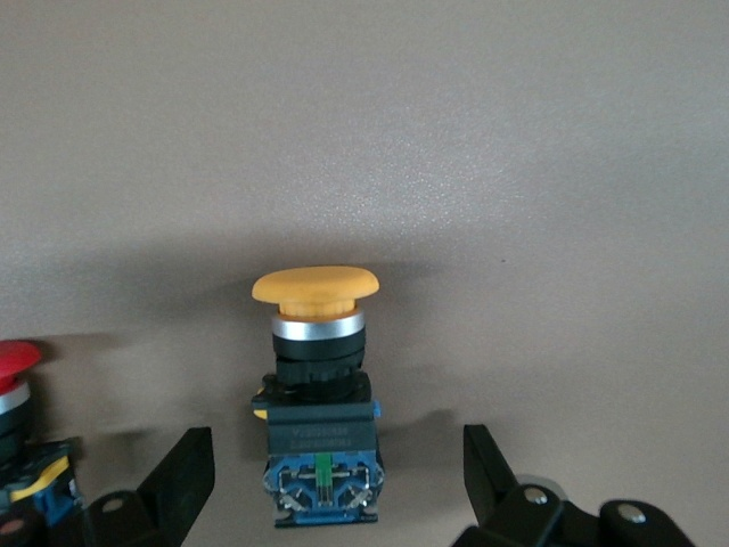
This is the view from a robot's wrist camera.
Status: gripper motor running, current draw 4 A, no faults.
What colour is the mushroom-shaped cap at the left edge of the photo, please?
The cap at the left edge is red.

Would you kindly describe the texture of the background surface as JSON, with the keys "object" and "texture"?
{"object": "background surface", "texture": "finely grained"}

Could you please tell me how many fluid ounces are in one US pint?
16 US fluid ounces.

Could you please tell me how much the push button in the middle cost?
I can't tell from a photo.

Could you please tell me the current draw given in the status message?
The reported current draw is 4 A.

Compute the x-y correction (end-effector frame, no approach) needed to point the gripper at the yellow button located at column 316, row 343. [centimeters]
Approximately 0.5cm left and 4.1cm up.

